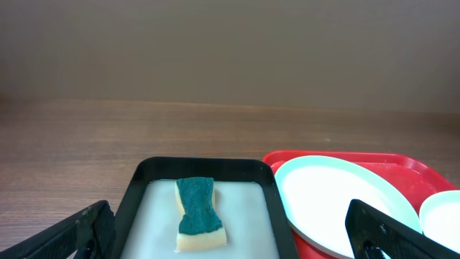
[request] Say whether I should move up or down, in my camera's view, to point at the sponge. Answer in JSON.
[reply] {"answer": "down"}
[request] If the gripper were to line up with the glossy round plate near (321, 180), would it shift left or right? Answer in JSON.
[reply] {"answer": "right"}
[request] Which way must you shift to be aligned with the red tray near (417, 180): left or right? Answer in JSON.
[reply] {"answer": "right"}
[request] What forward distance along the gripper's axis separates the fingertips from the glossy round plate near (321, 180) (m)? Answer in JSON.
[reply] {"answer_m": 0.230}
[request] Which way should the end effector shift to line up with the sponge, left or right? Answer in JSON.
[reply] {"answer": "left"}
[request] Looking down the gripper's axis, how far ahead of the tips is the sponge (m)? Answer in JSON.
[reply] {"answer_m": 0.103}
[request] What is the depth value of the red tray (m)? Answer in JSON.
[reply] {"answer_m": 0.392}
